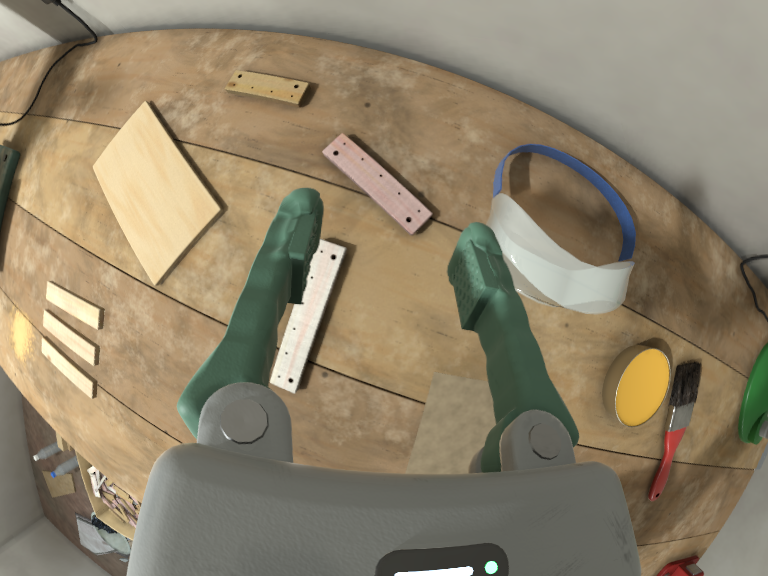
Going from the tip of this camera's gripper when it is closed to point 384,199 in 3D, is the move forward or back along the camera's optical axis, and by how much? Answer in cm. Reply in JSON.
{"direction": "forward", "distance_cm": 16.0}

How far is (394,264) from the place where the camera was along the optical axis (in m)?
0.31

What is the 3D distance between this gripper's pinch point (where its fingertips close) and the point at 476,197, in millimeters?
203

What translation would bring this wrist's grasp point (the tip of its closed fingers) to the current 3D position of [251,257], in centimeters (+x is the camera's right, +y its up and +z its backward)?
(-13.5, 0.9, -17.4)

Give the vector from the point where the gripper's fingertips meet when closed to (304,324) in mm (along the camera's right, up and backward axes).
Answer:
(-77, -55, -164)

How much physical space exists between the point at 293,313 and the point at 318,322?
25mm

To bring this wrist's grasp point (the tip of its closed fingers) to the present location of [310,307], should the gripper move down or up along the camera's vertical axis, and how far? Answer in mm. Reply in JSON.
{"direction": "down", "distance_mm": 39}

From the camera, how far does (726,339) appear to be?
11.92 inches

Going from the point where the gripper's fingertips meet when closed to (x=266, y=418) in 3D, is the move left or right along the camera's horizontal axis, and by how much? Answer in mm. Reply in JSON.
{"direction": "left", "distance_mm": 24}

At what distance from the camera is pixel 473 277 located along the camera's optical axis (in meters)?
0.12

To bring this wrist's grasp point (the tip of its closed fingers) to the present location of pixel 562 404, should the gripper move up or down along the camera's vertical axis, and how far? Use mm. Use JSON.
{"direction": "down", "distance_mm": 52}

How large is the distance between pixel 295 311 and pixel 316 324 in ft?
0.08

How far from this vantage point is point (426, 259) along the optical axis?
1.003 ft

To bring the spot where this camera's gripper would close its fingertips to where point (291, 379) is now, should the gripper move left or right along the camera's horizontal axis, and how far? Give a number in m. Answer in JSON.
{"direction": "left", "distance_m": 0.094}

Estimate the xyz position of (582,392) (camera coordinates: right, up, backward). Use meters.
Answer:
(0.223, -0.117, -0.308)

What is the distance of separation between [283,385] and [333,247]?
14.2cm

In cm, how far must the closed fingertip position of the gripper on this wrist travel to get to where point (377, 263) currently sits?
17.3

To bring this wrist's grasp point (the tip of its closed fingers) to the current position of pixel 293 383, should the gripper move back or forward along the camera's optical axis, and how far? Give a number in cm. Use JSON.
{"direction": "forward", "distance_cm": 16.6}

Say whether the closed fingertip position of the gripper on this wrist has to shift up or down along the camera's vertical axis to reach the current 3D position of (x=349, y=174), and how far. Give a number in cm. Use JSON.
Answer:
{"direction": "up", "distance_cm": 8.5}

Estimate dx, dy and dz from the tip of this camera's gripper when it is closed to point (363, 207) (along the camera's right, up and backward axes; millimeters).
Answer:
(-22, 56, -171)
